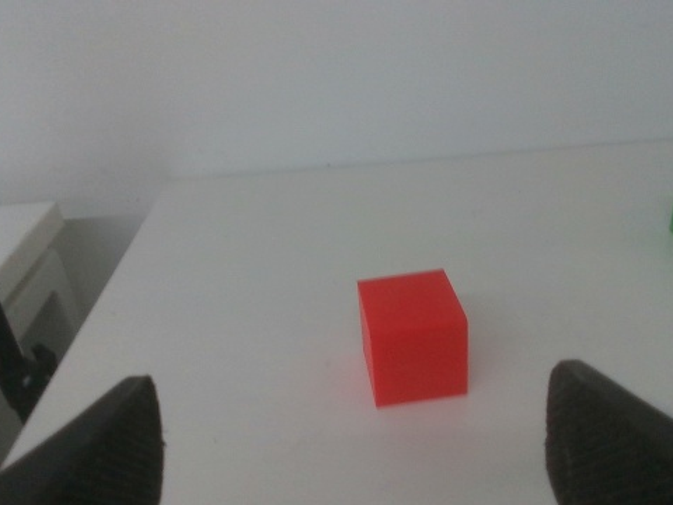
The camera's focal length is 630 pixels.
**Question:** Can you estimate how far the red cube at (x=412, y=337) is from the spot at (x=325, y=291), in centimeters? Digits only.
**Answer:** 14.2

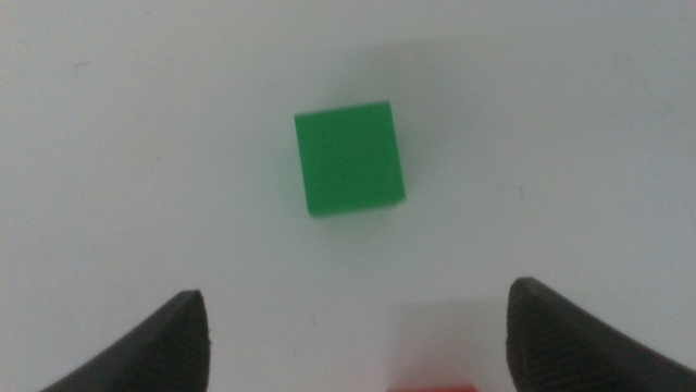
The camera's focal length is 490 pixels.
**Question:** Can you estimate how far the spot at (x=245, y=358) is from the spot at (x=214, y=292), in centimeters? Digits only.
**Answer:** 4.3

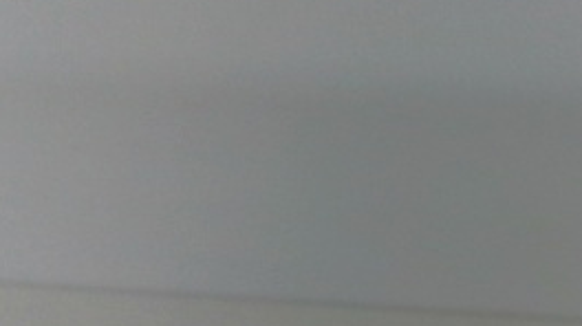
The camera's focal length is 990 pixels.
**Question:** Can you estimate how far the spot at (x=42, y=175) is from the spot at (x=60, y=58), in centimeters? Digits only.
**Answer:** 8.9

